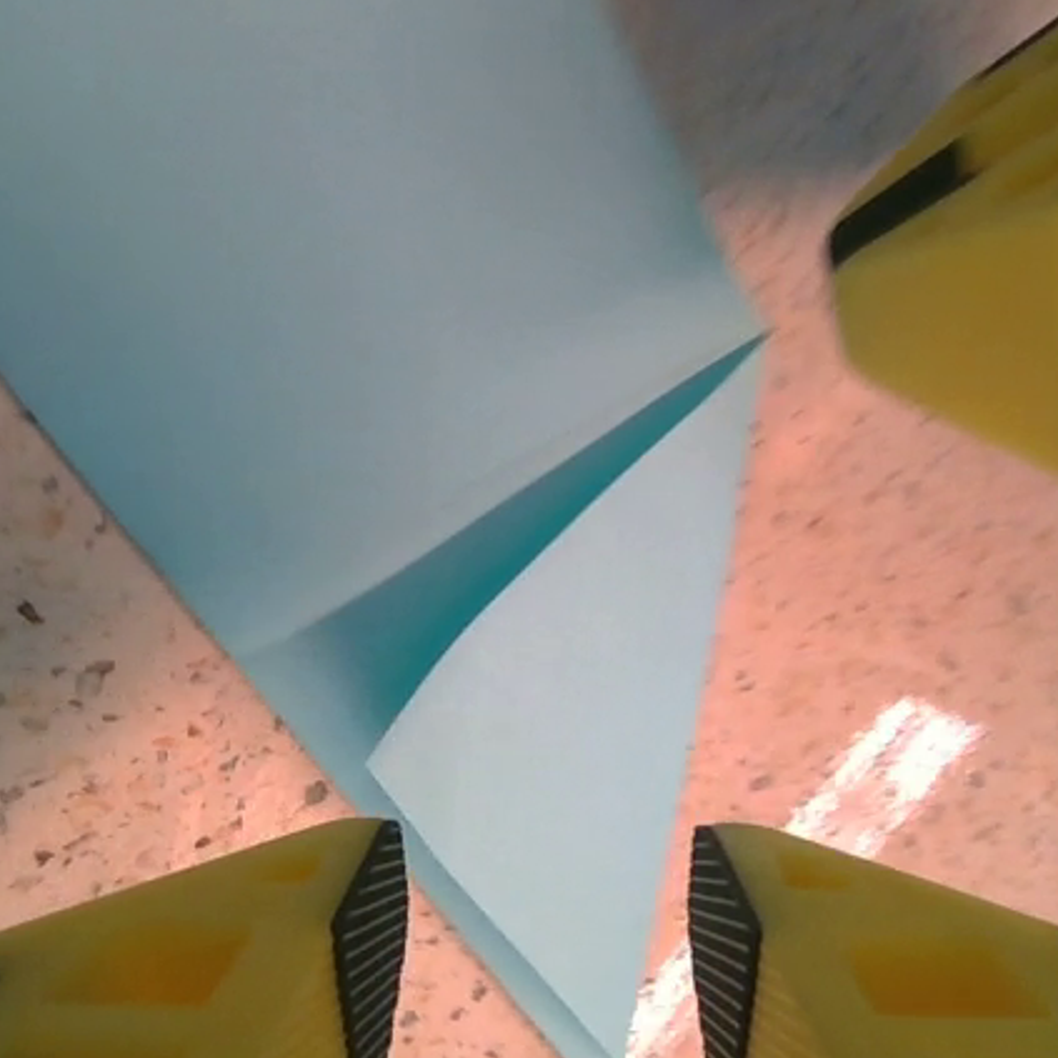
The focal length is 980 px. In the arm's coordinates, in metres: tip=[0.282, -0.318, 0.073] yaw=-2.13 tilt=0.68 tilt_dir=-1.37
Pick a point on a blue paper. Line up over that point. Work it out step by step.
Blue paper: at (303, 203)
Going straight down, the gripper lands at: (341, 726)
Gap right in the image ≈ -0.006 m
Gap up in the image ≈ 0.077 m
Image right, in the arm's axes = (cos(yaw), sin(yaw)) = (cos(-2.13), sin(-2.13)) = (-0.531, -0.848)
Image up, in the arm's axes = (-sin(yaw), cos(yaw)) = (0.848, -0.531)
Move = gap right × image right + gap up × image up = -0.006 × (-0.531, -0.848) + 0.077 × (0.848, -0.531) = (0.068, -0.036) m
Goal = tip + move = (0.282, -0.318) + (0.068, -0.036) = (0.350, -0.354) m
Distance to move = √(0.068² + (-0.036)²) = 0.077 m
Lined up before the move (within 0.02 m)? 0.077 ≥ 0.02, so no
